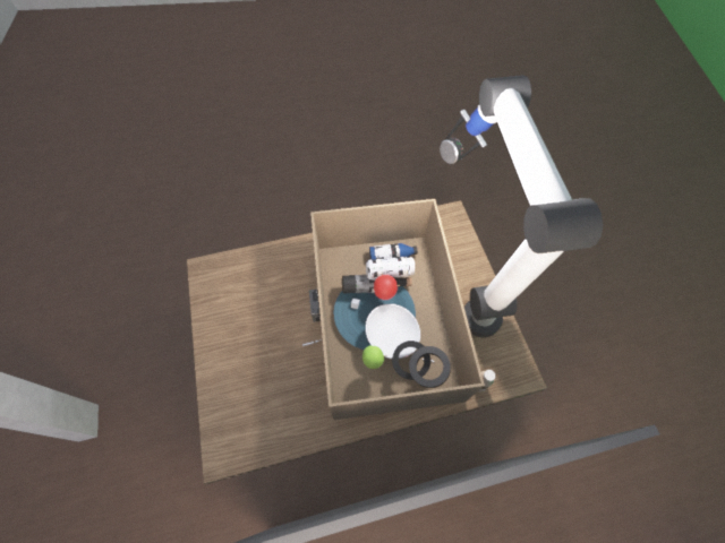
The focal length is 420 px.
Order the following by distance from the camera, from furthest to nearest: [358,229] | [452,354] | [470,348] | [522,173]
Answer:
1. [358,229]
2. [452,354]
3. [470,348]
4. [522,173]

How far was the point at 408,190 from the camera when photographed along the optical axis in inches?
110.09

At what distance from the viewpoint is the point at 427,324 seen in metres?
1.385

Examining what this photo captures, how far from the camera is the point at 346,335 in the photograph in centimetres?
134.7

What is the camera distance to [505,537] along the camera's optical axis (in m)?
1.883

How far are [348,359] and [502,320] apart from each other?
51.1cm

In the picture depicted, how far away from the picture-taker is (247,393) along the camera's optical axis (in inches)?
50.50

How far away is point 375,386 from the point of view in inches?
50.79

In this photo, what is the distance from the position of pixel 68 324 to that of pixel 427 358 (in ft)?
7.058

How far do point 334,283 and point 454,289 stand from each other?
0.432 meters

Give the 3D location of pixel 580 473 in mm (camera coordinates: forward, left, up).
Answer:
(2006, -1039, -964)

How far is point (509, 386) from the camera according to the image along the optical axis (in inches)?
50.94

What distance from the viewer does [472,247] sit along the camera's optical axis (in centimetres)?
152.7

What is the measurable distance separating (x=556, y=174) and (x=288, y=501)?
1817 millimetres

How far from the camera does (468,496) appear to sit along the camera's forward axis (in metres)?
1.960

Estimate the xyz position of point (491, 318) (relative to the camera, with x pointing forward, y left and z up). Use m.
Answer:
(1.260, -0.385, -0.141)

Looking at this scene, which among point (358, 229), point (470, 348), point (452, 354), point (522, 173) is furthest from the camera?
point (358, 229)

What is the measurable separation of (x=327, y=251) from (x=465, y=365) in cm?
62.1

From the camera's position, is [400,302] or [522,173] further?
[400,302]

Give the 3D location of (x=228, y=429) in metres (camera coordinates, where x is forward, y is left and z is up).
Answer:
(1.234, 0.394, -0.463)

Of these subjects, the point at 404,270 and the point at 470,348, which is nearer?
the point at 470,348

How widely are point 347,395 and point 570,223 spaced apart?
0.802 m

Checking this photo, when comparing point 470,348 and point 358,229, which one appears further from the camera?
point 358,229
